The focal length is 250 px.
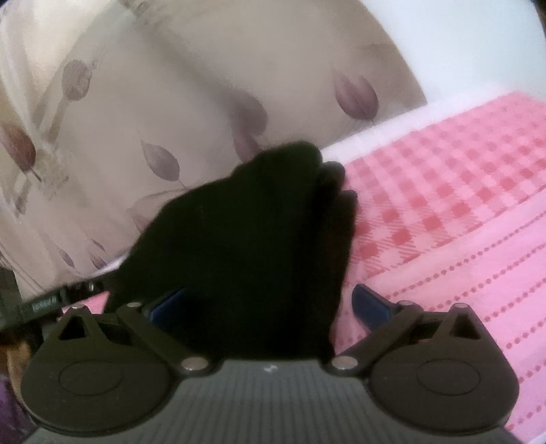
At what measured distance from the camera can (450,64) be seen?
0.810 ft

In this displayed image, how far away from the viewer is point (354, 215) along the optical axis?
0.664ft

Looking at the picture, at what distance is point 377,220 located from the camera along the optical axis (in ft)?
0.627

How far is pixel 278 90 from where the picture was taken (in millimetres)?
292

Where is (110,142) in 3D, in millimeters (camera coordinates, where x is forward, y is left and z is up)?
(363, 281, 150)

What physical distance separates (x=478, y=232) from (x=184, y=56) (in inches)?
14.51

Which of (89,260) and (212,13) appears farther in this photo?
(89,260)

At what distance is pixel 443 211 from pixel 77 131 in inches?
21.54

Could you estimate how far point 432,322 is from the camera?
0.072m

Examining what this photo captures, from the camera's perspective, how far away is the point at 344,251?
17.2 centimetres

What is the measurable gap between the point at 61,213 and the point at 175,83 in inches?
17.37

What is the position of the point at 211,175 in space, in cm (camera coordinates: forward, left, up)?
(39.8, 9.4, 8.5)

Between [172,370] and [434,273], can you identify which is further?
[434,273]

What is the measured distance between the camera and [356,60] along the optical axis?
26.9 cm

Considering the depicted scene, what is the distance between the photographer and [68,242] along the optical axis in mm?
526

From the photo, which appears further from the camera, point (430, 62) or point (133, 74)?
point (133, 74)

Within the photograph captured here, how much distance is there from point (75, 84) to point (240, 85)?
311 mm

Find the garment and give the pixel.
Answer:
[246,239]
